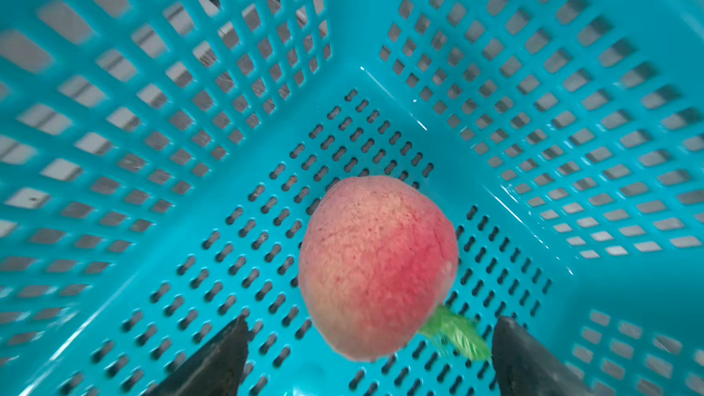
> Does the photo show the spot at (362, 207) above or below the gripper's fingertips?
above
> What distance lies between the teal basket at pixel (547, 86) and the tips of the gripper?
about 11.7 centimetres
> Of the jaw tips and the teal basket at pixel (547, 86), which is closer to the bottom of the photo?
the jaw tips
